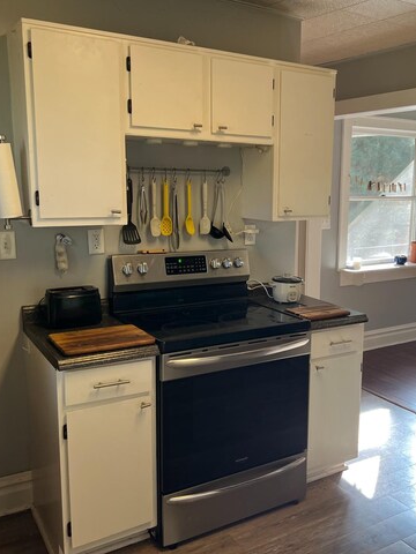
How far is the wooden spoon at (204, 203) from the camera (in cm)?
276.0
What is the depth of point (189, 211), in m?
2.719
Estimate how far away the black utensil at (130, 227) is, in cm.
256.8
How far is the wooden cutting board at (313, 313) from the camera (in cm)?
261.8
